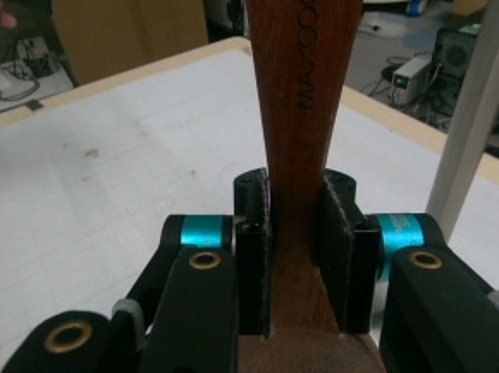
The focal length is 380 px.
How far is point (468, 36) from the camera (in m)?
1.427
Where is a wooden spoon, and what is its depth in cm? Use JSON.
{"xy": [301, 110], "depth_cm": 7.6}
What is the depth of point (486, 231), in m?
0.354
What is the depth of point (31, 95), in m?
1.926
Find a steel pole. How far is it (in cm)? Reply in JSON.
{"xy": [482, 110], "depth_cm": 17.0}
